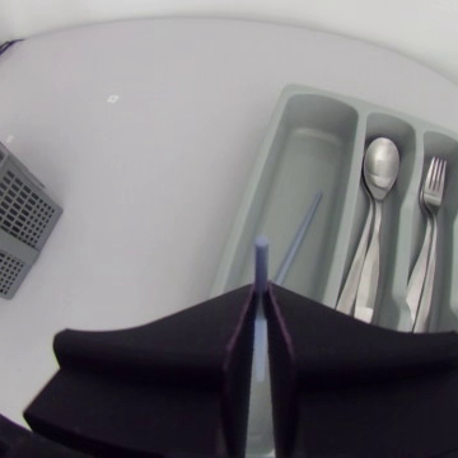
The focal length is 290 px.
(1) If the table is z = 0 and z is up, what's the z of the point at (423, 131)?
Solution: 58 mm
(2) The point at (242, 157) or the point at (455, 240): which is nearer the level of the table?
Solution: the point at (242, 157)
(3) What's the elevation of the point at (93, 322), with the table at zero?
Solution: 0 mm
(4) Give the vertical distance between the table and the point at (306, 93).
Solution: 59 mm
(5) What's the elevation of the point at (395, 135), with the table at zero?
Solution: 38 mm
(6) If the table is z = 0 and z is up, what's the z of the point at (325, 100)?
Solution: 54 mm
